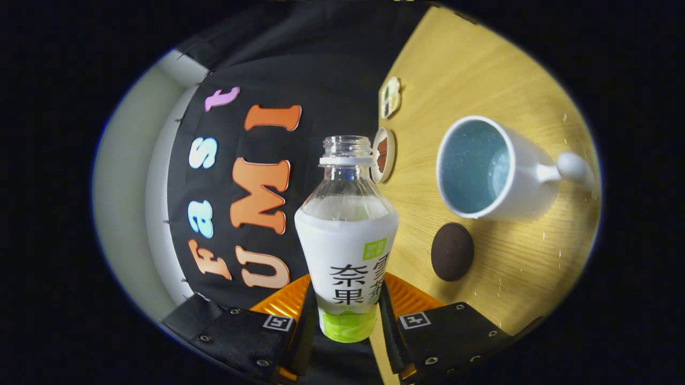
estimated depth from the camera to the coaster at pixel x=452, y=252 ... 183 millimetres
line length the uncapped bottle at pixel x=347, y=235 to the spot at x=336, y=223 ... 8 millimetres
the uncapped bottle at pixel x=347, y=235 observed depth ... 77 millimetres
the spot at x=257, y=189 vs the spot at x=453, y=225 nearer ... the spot at x=453, y=225
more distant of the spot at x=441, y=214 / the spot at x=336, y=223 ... the spot at x=441, y=214
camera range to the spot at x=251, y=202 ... 654 millimetres
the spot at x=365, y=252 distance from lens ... 82 millimetres
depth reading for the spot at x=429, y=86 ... 279 millimetres
